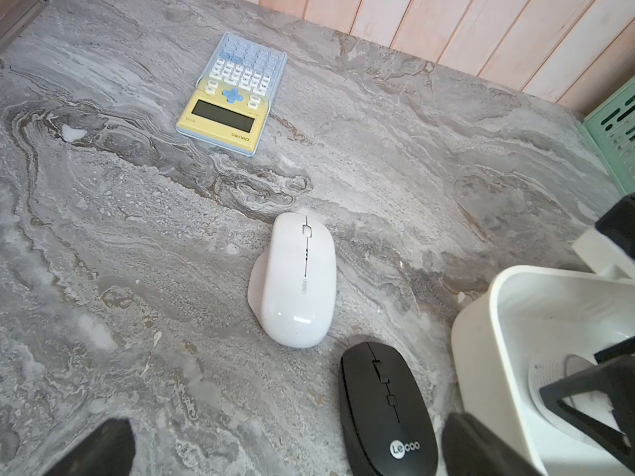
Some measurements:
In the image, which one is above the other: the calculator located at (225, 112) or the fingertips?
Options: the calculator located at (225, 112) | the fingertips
the calculator located at (225, 112)

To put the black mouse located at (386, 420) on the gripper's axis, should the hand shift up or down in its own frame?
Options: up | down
down

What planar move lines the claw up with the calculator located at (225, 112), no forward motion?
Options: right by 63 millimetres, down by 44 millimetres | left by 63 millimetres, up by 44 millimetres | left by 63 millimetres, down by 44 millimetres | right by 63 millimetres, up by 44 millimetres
left by 63 millimetres, up by 44 millimetres

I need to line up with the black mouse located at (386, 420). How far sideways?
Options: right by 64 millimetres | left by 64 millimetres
right by 64 millimetres

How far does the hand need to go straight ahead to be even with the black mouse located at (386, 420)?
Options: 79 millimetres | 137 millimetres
79 millimetres

